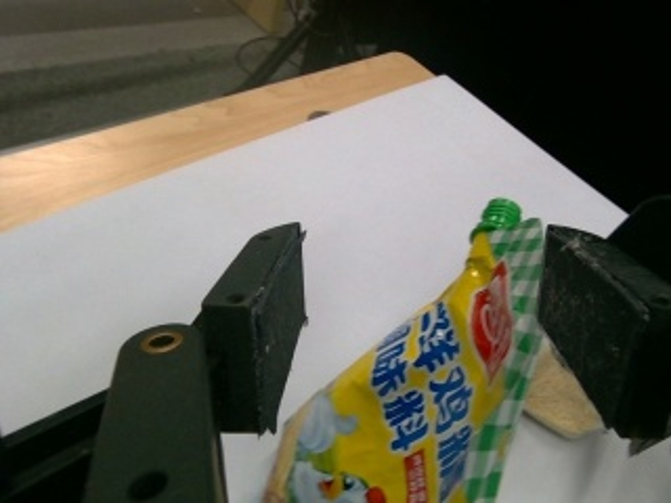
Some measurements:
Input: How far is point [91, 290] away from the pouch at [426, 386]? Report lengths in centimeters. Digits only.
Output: 23.5
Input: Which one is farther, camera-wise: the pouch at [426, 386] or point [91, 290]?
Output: point [91, 290]
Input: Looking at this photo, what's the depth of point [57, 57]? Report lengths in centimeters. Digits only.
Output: 144.2
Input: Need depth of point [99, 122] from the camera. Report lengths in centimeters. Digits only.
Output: 133.5
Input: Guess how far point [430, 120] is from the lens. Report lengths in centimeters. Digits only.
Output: 55.1
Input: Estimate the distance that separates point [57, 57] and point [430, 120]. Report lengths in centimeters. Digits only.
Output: 136.8
